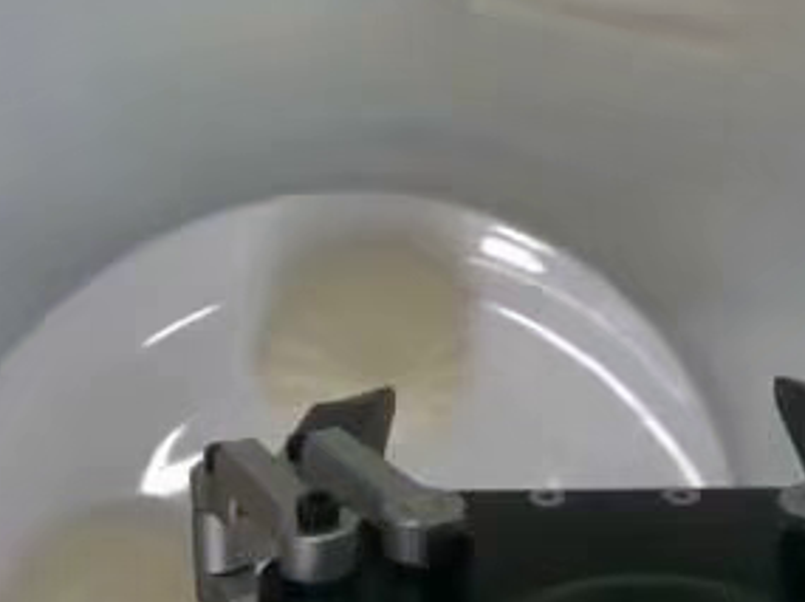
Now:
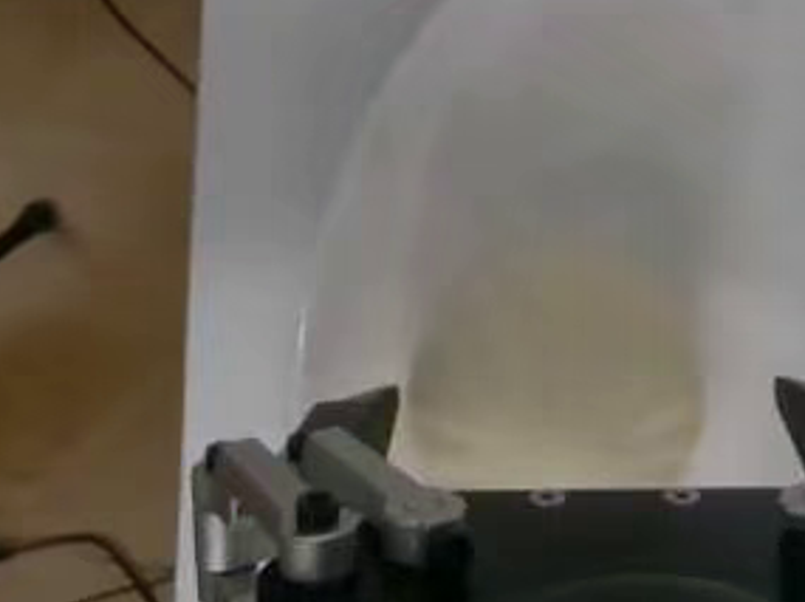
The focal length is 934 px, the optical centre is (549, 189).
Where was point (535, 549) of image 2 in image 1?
on the gripper
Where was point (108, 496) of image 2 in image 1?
out of view
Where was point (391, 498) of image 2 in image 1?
on the gripper
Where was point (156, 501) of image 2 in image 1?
out of view
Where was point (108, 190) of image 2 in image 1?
out of view
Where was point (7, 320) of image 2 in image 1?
out of view
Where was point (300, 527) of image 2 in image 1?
on the gripper
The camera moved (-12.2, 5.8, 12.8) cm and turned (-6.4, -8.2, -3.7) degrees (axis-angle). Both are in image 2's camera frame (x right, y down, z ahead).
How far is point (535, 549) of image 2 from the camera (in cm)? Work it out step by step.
Same point in image 1: it moves with the camera, so can't triangulate
Depth ≈ 15.3 cm
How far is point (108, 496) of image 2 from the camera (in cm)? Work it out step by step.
Same point in image 1: out of view, so can't triangulate
Depth ≈ 103.9 cm
